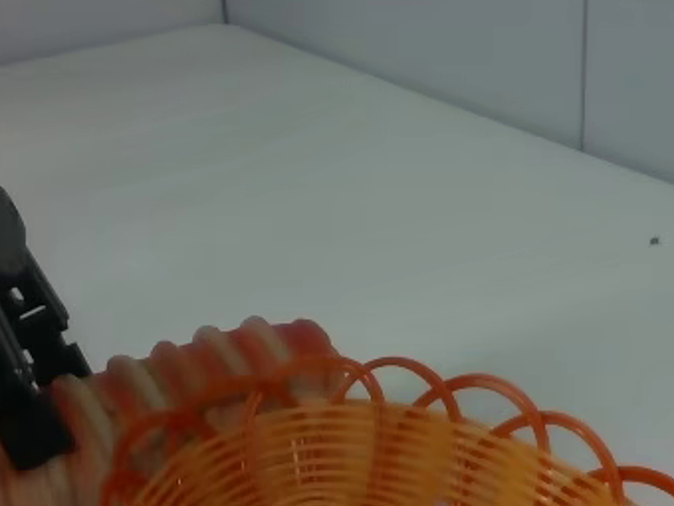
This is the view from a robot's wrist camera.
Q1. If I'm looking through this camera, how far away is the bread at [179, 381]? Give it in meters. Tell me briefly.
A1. Estimated at 0.387 m.

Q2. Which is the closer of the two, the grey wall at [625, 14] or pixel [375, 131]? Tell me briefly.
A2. Going with the grey wall at [625, 14].

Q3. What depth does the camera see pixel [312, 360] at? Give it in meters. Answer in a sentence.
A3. I'd estimate 0.395 m.

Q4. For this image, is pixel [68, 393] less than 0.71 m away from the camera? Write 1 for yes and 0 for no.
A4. 1

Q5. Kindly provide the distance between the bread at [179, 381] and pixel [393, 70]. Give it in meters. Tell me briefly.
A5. roughly 0.453 m

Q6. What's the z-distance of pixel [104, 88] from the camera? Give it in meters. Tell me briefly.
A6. 0.849 m from the camera.

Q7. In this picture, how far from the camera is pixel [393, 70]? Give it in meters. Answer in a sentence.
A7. That's 0.801 m.

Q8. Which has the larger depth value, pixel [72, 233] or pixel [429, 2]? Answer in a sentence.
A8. That's pixel [429, 2].

